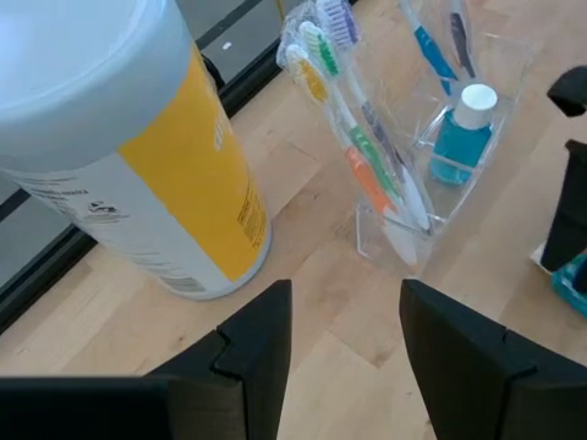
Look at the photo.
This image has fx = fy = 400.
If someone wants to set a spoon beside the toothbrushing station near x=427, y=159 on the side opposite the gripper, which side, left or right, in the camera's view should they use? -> right
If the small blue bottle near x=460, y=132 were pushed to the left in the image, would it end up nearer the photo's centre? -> yes
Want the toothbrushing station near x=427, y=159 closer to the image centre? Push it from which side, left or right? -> right
